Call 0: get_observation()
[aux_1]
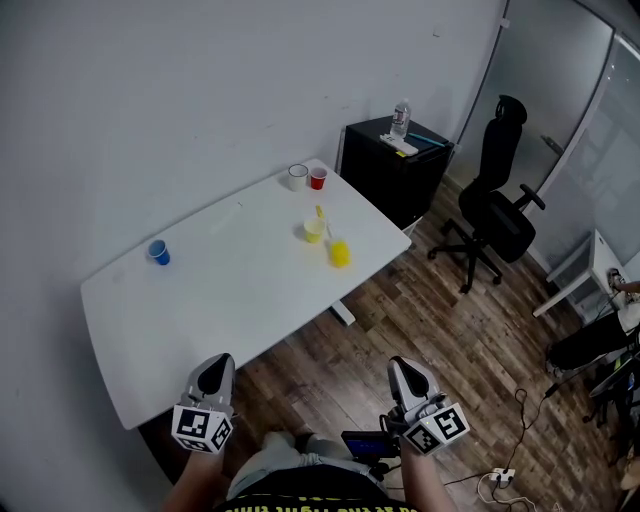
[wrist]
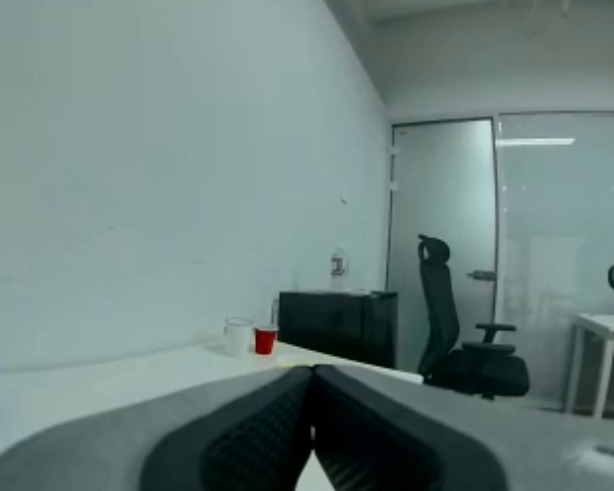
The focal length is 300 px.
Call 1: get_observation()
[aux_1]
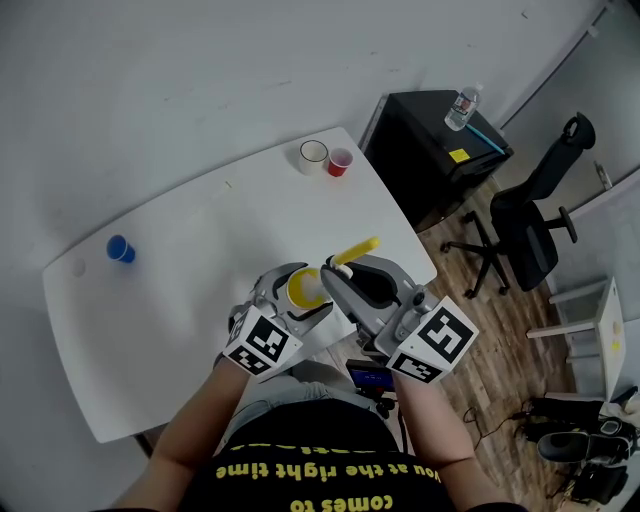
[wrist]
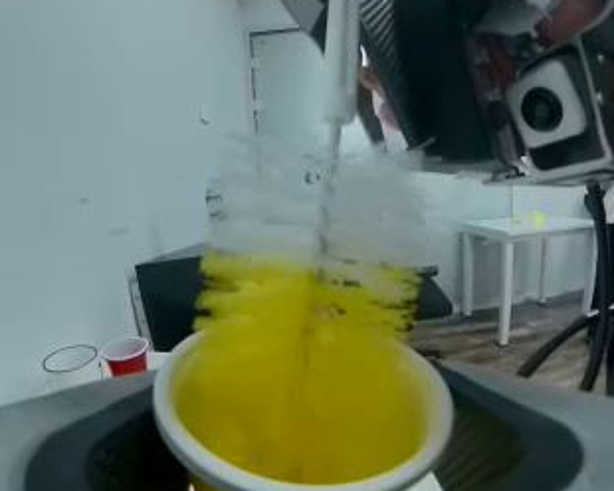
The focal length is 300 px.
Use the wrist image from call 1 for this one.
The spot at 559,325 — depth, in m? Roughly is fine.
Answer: Roughly 1.9 meters from the viewpoint.
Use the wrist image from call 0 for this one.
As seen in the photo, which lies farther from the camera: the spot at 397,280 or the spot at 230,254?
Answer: That's the spot at 397,280.
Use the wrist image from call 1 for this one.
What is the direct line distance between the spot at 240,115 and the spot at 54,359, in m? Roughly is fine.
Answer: roughly 1.8 meters
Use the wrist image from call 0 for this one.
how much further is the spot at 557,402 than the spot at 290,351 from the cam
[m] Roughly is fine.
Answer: Approximately 0.9 meters.
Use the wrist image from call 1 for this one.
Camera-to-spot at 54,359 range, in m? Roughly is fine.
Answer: Somewhere near 0.3 meters.
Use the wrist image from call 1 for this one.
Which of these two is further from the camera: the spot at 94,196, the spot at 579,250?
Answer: The farther one is the spot at 579,250.
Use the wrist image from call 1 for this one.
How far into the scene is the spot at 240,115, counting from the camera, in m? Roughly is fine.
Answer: 1.8 meters, roughly.
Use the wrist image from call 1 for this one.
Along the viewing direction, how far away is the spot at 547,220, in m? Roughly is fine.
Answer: Roughly 1.9 meters.
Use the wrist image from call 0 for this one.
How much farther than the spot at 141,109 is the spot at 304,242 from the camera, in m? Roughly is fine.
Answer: Roughly 0.7 meters farther from the camera.
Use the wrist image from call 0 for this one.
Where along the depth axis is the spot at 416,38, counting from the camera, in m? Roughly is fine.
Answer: 2.4 meters from the camera.
